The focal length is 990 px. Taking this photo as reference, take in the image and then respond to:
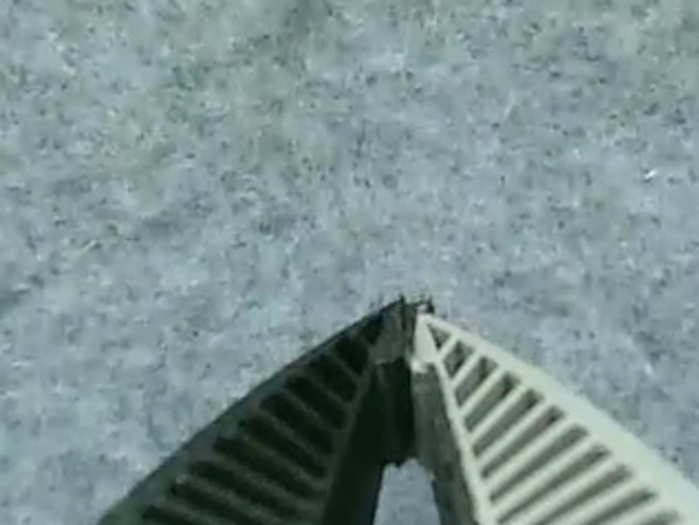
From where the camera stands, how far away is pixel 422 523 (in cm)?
13.9

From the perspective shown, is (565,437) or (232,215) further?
(232,215)

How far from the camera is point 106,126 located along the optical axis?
0.497ft

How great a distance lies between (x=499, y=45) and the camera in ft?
0.443

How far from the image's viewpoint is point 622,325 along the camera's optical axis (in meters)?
0.131

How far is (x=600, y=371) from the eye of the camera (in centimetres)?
13.2

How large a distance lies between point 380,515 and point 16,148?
0.076m

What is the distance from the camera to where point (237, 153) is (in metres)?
0.146

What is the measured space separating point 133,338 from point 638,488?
8.3 cm

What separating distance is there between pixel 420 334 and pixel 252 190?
3.6 centimetres

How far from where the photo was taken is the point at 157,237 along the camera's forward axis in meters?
0.149

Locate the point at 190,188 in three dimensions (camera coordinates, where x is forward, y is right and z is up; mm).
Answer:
(148, -23, 11)

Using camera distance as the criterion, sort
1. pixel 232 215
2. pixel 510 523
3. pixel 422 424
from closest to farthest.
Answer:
pixel 510 523, pixel 422 424, pixel 232 215

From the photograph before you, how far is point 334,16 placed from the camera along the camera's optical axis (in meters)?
0.142

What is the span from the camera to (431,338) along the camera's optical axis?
0.402 feet

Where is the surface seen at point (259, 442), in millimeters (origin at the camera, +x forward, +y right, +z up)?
(104, -9, -18)

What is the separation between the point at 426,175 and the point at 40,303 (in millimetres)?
61

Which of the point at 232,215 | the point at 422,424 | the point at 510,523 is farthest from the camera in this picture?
the point at 232,215

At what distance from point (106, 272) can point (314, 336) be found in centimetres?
3.3

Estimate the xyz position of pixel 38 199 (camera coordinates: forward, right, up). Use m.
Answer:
(0.154, -0.046, 0.010)

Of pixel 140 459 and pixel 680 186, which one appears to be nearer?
pixel 680 186

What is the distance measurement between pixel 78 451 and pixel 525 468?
0.079 m

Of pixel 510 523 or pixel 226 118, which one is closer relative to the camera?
pixel 510 523
